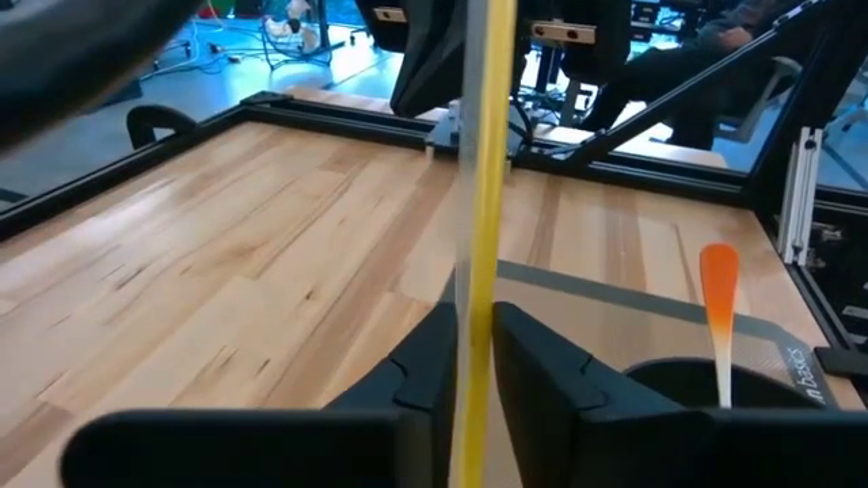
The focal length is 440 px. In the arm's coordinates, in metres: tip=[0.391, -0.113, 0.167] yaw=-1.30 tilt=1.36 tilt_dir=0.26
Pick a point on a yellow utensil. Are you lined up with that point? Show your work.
Yellow utensil: at (483, 161)
Going straight down, the gripper lands at: (477, 325)
Gap right in the image ≈ -0.001 m
Gap up in the image ≈ 0.012 m
Image right, in the arm's axes = (cos(yaw), sin(yaw)) = (cos(-1.30), sin(-1.30)) = (0.267, -0.964)
Image up, in the arm's axes = (-sin(yaw), cos(yaw)) = (0.964, 0.267)
Move = gap right × image right + gap up × image up = -0.001 × (0.267, -0.964) + 0.012 × (0.964, 0.267) = (0.011, 0.004) m
Goal = tip + move = (0.391, -0.113) + (0.011, 0.004) = (0.402, -0.109) m
Distance to move = √(0.011² + 0.004²) = 0.012 m
Lined up (within 0.02 m)? 0.012 < 0.02, so yes
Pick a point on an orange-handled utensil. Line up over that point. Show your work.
Orange-handled utensil: at (718, 293)
Going straight down, the gripper lands at: (477, 325)
Gap right in the image ≈ 0.152 m
Gap up in the image ≈ 0.114 m
Image right, in the arm's axes = (cos(yaw), sin(yaw)) = (cos(-1.30), sin(-1.30)) = (0.267, -0.964)
Image up, in the arm's axes = (-sin(yaw), cos(yaw)) = (0.964, 0.267)
Move = gap right × image right + gap up × image up = 0.152 × (0.267, -0.964) + 0.114 × (0.964, 0.267) = (0.150, -0.116) m
Goal = tip + move = (0.391, -0.113) + (0.150, -0.116) = (0.541, -0.229) m
Distance to move = √(0.150² + (-0.116)²) = 0.190 m
Lined up to begin with (within 0.02 m)? 0.190 ≥ 0.02, so no
